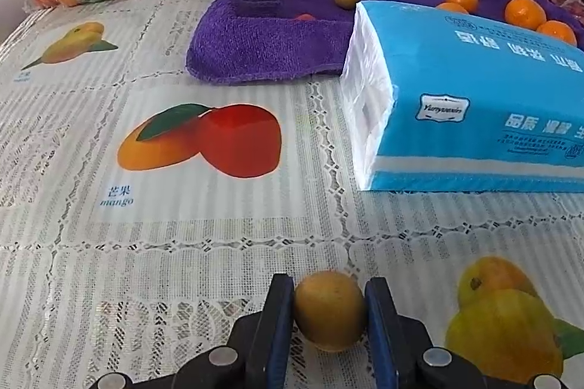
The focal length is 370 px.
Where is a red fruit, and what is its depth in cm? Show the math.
Position in the image: (238, 137)
Endpoints: (198, 141), (281, 141)
Size in pixels = 281 - 198 = 83 px
Actual size ~ 4.1 cm
Depth = focal length * actual size / size in pixels = 370 * 4.1 / 83 = 18.3 cm
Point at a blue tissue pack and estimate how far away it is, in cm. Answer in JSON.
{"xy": [451, 102], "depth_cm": 12.2}
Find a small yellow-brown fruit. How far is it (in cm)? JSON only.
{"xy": [328, 299], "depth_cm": 10.7}
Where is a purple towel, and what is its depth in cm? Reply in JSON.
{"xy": [248, 37], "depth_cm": 18.3}
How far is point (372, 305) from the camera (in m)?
0.10
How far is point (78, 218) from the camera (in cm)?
13.4
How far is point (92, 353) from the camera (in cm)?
10.2
